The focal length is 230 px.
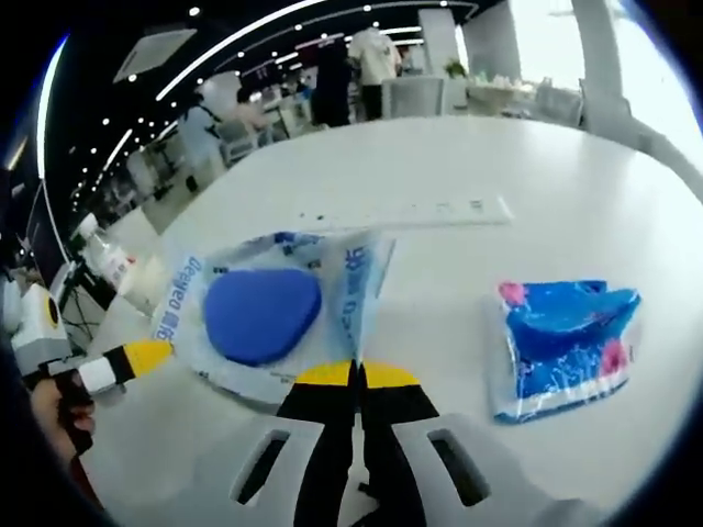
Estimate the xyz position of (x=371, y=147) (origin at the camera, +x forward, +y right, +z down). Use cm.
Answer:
(46.9, 3.4, -24.3)

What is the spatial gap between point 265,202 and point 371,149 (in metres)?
0.248

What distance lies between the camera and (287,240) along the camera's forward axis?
179 millimetres

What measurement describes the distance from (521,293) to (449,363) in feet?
0.247

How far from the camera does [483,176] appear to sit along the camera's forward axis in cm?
29.5

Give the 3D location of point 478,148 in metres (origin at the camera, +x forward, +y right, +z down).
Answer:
(0.375, 0.240, -0.216)

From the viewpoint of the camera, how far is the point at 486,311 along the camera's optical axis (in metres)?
0.154

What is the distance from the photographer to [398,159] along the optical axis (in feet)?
1.273

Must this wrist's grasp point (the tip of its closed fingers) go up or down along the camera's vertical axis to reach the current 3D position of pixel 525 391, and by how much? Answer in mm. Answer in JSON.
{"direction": "down", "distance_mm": 28}

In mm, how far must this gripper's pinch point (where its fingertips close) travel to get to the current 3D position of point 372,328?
41

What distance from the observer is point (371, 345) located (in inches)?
6.25

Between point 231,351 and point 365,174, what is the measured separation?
32.6 centimetres

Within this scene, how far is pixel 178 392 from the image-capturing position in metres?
0.147

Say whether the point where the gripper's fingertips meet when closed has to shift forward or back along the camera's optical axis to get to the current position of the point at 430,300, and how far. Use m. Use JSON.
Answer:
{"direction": "forward", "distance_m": 0.047}

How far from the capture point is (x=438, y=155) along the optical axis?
0.374 metres

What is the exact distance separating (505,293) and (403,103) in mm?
1348

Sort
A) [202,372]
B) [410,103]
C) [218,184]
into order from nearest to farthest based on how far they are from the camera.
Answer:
[202,372]
[218,184]
[410,103]

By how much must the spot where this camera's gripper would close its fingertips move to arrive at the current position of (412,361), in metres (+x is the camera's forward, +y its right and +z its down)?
(0.015, 0.027, 0.014)

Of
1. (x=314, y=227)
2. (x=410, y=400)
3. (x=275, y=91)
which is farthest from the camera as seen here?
(x=275, y=91)

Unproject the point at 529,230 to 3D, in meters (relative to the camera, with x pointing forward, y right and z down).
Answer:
(0.199, 0.187, -0.031)

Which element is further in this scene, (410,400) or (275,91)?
(275,91)

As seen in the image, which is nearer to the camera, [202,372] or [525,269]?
[202,372]

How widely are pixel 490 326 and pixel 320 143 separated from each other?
63.3 cm

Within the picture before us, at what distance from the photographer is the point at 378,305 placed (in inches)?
7.22

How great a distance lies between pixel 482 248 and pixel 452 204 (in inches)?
3.21

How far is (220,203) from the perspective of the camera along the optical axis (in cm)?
45.9

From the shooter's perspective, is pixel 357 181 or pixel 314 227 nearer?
pixel 314 227
